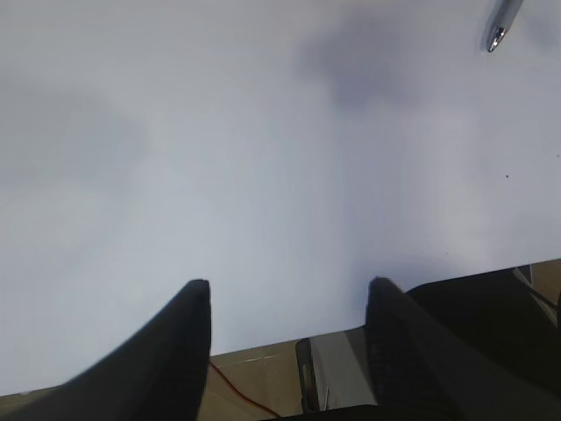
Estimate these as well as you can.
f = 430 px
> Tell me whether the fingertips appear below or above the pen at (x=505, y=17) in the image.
below
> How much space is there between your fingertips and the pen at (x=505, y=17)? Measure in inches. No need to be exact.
11 in
